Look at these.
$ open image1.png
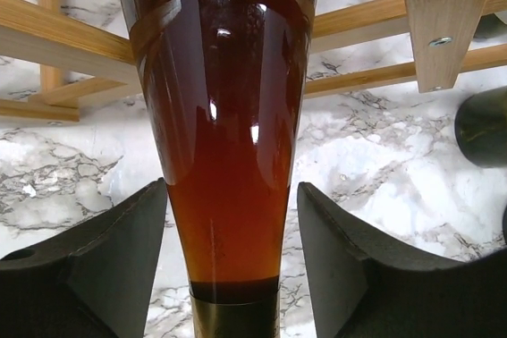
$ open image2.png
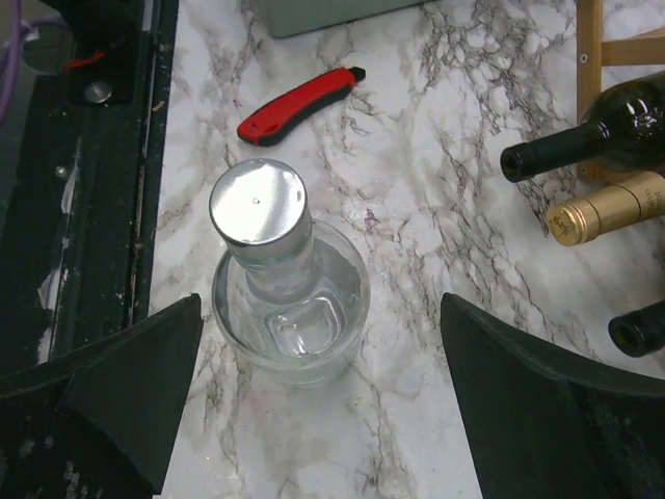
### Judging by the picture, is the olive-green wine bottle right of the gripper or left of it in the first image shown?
right

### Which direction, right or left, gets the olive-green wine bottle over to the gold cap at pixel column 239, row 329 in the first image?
left

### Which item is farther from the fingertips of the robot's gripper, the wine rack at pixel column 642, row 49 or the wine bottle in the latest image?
wine rack

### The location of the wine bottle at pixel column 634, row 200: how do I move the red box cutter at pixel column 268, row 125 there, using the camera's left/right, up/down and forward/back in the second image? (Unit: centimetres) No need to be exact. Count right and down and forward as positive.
[+25, +10, -18]

